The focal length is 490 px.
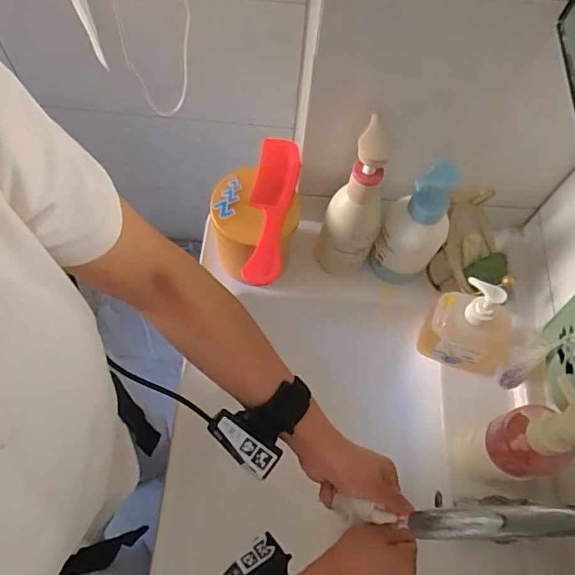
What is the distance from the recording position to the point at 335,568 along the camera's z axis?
0.43m

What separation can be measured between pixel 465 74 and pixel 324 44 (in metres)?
0.15

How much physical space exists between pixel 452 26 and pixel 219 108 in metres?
0.75

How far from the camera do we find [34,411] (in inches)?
10.63

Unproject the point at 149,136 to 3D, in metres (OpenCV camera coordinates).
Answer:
(-0.329, -0.359, 1.175)

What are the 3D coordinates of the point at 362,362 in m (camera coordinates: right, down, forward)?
(0.117, 0.119, 0.765)

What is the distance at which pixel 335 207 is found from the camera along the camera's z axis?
1.982 feet

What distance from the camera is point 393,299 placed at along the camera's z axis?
0.71 m

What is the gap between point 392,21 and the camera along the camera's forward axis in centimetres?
46.2

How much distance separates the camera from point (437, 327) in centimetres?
59.8

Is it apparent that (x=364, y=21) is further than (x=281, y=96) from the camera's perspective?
No

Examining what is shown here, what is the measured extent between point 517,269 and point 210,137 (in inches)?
30.39

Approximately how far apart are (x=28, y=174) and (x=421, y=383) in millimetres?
633

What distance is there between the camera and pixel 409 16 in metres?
0.46

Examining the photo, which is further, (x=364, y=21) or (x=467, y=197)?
(x=467, y=197)

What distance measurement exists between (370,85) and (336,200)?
0.14 metres

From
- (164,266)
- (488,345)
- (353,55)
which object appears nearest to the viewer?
(164,266)

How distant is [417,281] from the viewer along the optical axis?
2.370 feet

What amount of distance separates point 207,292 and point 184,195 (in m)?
0.92

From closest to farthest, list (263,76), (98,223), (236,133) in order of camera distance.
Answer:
1. (98,223)
2. (263,76)
3. (236,133)

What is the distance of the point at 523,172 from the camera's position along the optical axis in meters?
0.62

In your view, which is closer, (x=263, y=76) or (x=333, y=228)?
(x=333, y=228)

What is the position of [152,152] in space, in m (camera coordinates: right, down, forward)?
(-0.330, -0.331, 1.209)
